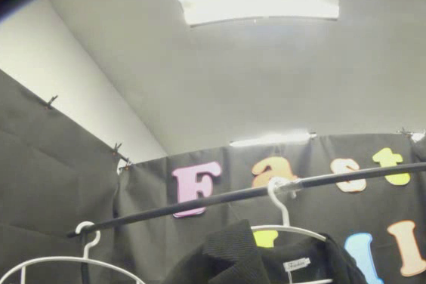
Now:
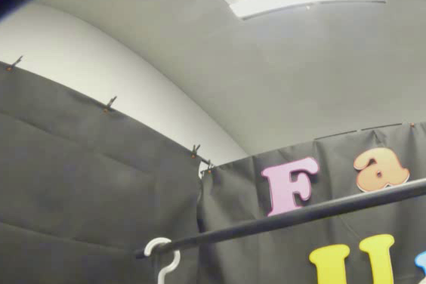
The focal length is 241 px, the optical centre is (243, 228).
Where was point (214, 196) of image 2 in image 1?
[129, 191]
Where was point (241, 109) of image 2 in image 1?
[166, 110]
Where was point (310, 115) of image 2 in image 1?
[230, 120]
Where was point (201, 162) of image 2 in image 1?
[120, 159]
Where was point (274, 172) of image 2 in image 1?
[183, 173]
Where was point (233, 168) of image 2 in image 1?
[148, 167]
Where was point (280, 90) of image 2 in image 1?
[206, 94]
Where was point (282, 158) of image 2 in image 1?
[192, 161]
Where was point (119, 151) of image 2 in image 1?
[53, 147]
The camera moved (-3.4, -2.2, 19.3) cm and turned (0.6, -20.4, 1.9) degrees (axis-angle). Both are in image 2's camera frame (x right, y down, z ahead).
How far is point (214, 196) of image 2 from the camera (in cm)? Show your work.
Match in image 1: (129, 191)
Lens distortion: too large to triangulate
Depth by eye ≈ 136.1 cm
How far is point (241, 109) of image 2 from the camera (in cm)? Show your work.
Match in image 1: (166, 110)
Lens distortion: too large to triangulate
Depth by eye ≈ 254.2 cm
